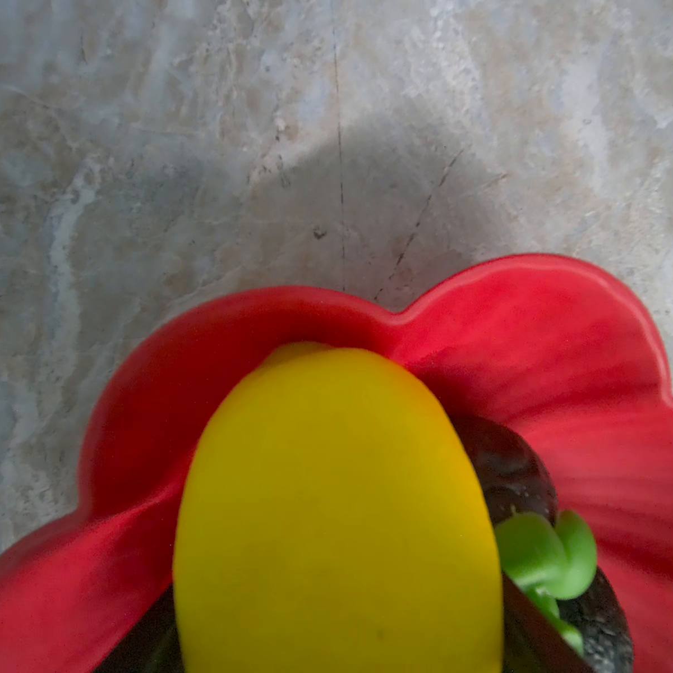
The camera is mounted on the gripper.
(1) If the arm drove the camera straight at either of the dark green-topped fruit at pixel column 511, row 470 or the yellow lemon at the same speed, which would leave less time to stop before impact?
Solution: The yellow lemon
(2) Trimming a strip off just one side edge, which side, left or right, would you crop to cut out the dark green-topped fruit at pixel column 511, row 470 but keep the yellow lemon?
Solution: Right
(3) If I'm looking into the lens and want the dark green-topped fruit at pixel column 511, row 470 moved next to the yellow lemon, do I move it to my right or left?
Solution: Right
